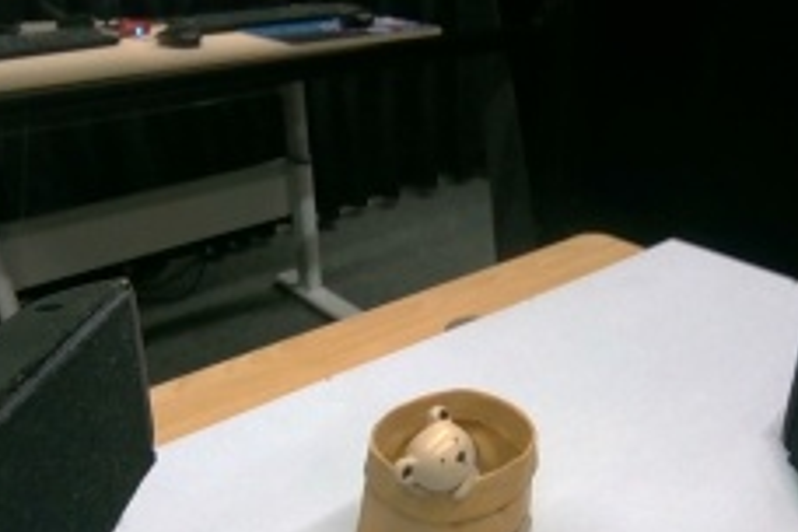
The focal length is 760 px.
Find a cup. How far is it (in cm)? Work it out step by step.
Position in the image: (449, 505)
Edges: (361, 493), (531, 517)
Size in pixels = √((531 - 361)² + (517 - 493)²) = 172 px
True size ≈ 7.8 cm
Distance = focal length · true size / size in pixels = 760 · 7.8 / 172 = 34.5 cm
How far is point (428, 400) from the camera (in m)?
0.37
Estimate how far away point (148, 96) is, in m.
1.14
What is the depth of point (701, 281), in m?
0.67
